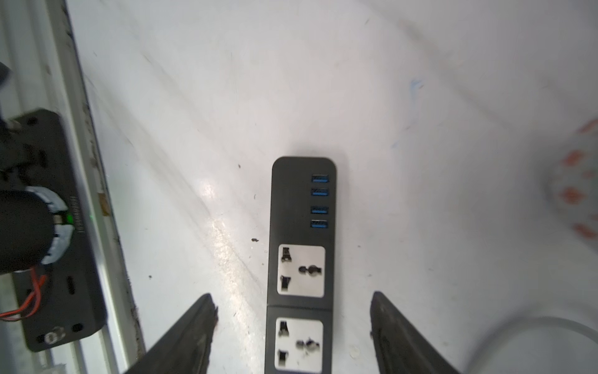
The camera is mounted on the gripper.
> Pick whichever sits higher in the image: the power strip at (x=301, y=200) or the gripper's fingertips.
The power strip at (x=301, y=200)
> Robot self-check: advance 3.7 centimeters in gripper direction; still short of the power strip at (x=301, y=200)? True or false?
True
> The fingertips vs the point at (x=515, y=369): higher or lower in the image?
Higher
